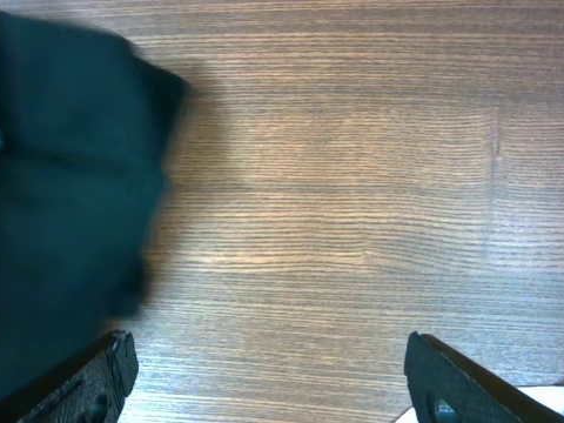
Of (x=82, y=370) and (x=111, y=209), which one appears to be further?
(x=111, y=209)

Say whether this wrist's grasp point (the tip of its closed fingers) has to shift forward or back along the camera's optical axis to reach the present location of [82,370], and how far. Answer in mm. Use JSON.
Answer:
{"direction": "back", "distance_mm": 26}

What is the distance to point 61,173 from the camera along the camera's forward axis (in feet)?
0.796

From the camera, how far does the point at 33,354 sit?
0.811 feet

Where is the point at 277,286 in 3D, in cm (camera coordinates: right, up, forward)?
(-0.3, -4.8, 24.4)

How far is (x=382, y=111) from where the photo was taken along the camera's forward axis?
238 millimetres

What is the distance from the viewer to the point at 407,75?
0.779 ft

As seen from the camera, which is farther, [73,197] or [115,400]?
[73,197]

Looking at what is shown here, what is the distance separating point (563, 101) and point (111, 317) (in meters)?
0.316

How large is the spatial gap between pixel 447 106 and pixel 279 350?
18.6 centimetres

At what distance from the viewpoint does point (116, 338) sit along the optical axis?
84mm

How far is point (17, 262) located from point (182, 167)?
0.420 feet

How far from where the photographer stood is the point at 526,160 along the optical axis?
23.6 cm

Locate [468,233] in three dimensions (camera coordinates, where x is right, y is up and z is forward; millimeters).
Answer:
(115, -13, 239)

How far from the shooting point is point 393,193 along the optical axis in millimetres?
240

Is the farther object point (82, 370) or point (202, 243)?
point (202, 243)

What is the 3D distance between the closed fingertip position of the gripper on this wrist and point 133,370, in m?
0.036

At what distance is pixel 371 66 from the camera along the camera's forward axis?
0.780 ft

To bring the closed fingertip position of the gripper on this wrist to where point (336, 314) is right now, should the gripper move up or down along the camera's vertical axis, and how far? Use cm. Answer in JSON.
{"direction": "down", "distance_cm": 3.1}

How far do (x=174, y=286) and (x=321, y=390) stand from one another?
0.381 ft

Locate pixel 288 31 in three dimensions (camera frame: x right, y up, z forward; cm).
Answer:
(0.4, 11.4, 23.9)

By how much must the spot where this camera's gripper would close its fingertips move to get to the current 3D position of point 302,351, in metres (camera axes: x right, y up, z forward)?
(0.016, -0.055, 0.150)

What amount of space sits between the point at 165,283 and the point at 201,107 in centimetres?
11.7

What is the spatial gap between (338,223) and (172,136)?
0.395 feet

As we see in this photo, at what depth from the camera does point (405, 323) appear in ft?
0.794
